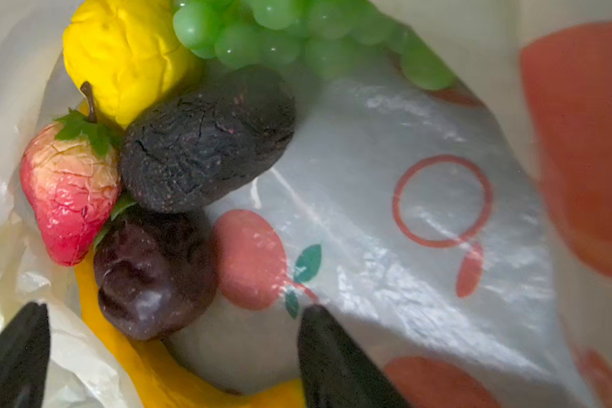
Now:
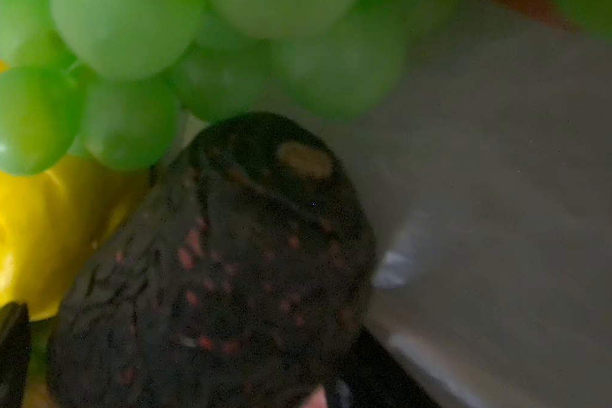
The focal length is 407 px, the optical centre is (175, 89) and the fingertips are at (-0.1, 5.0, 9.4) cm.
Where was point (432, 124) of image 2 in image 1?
[338, 110]
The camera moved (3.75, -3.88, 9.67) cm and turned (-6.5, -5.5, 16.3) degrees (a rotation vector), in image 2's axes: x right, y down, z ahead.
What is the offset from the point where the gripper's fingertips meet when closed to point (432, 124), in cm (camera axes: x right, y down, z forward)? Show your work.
Match in image 1: (338, 110)
Lens distortion: small
With the camera's turn undone = (338, 110) rotated by (6.5, 5.5, -16.3) degrees = (379, 9)
Parallax in y = 9 - 124 = -115 px
Pixels from centre = 9 - 89 = -80 px
Depth = (focal length × move down - pixels from centre × move ahead) / parallax = (407 × (-3.88) - (-80) × 9.67) / (-115) = (-1579.16 - (-773.6)) / (-115) = -805.56 / (-115) = 7.0 cm
Right of the camera = (x - centre x) × depth / focal length = (432 - 175) × 7.0 / 407 = 4.4 cm
Down from the camera = (y - centre y) × depth / focal length = (124 - 89) × 7.0 / 407 = 0.6 cm
Offset = (right, down, depth) - fingertips = (4.4, 0.6, 7.0) - (-0.1, 5.0, 9.4) = (4.5, -4.4, -2.4) cm
Would the fingertips close on that exact spot? no
